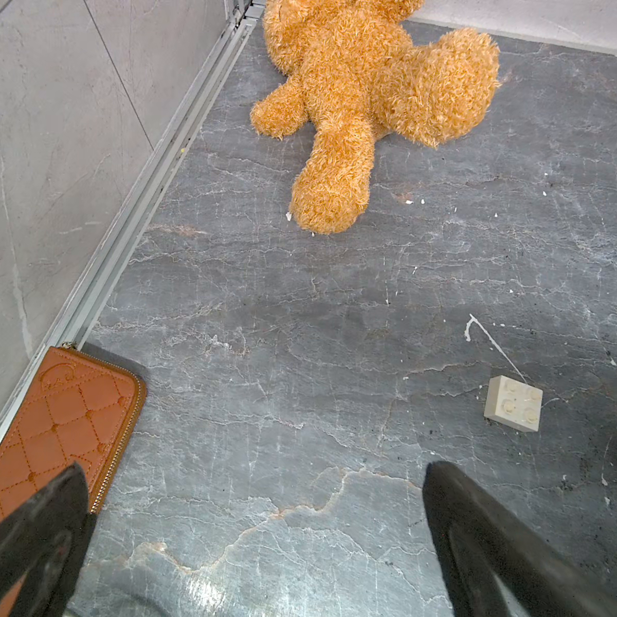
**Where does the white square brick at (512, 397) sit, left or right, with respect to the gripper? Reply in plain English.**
The white square brick at (512, 397) lies to the gripper's right.

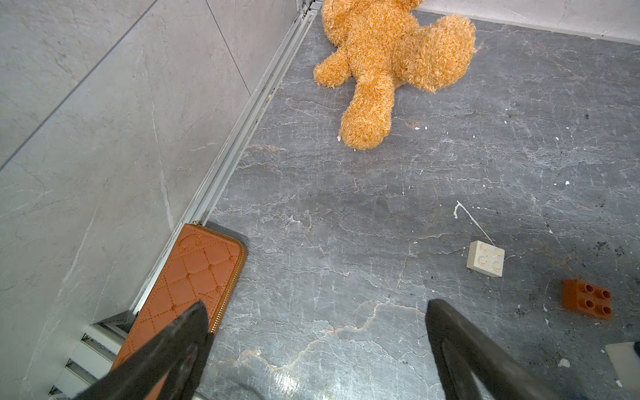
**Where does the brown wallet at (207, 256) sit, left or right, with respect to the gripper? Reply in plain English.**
The brown wallet at (207, 256) lies to the gripper's left.

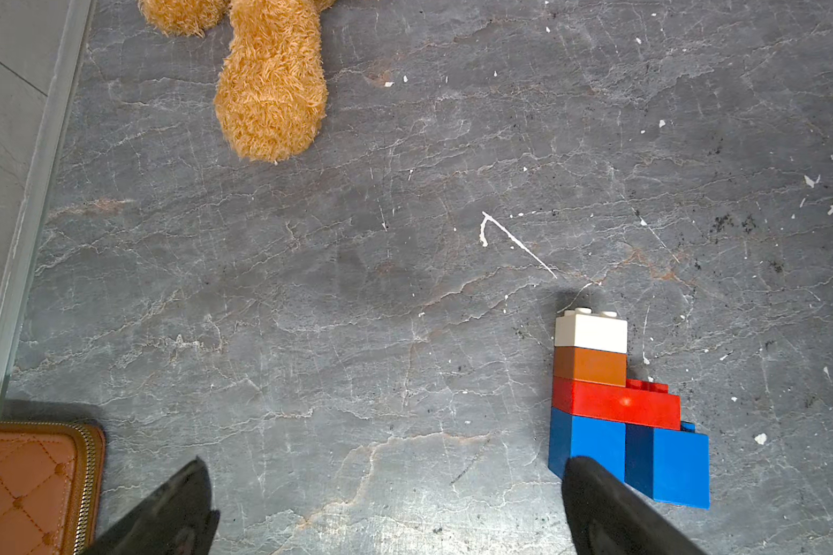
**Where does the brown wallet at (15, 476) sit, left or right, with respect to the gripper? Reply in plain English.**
The brown wallet at (15, 476) lies to the gripper's left.

